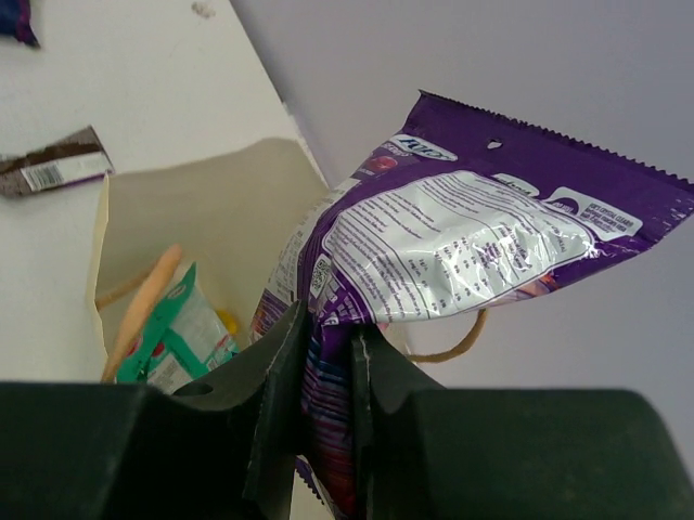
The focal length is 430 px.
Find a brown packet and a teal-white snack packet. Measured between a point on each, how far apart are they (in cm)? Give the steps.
Brown packet: pixel (76, 159), depth ≈ 42.9 cm
Teal-white snack packet: pixel (184, 341), depth ≈ 37.3 cm
Difference in the image plane ≈ 22.0 cm
Depth difference = 42.9 - 37.3 = 5.6 cm
Straight-line distance = √(difference in the image plane² + depth difference²) = √(22.0² + 5.6²) = 22.7 cm
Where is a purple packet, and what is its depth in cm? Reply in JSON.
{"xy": [478, 210], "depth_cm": 13.0}
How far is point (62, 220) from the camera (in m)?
0.420
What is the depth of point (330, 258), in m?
0.127
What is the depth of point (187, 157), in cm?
51.1
